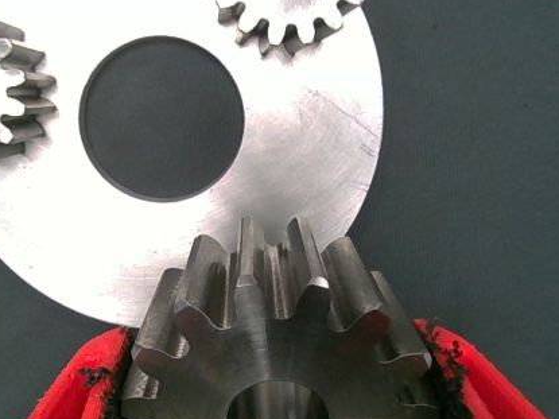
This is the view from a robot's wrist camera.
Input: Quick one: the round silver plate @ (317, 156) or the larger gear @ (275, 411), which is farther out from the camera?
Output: The round silver plate.
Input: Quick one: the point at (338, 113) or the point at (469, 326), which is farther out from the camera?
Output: The point at (469, 326).
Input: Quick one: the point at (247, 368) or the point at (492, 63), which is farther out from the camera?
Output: The point at (492, 63).
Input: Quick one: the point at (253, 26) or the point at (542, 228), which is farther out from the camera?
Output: The point at (542, 228).
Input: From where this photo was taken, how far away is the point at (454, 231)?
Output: 18.4 centimeters.
